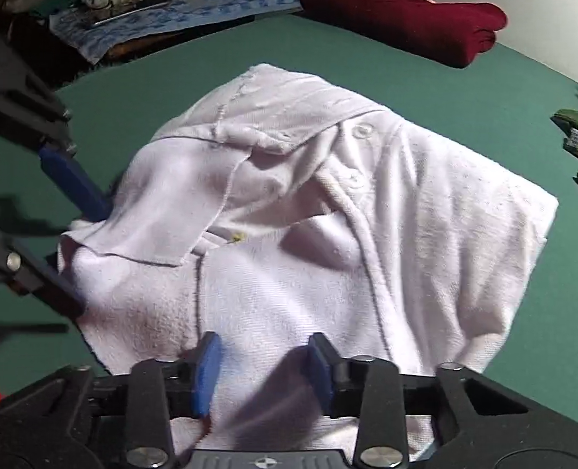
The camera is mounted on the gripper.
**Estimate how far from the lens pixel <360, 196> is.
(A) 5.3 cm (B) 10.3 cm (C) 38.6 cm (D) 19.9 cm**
D

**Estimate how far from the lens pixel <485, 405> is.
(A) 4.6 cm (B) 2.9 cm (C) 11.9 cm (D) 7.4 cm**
D

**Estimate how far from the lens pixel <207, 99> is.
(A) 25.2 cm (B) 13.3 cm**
A

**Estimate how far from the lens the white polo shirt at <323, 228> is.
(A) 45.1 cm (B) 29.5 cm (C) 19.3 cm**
C

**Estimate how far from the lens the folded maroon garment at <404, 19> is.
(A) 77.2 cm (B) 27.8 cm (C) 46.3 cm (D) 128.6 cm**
C

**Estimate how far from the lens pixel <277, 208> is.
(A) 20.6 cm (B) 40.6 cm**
A

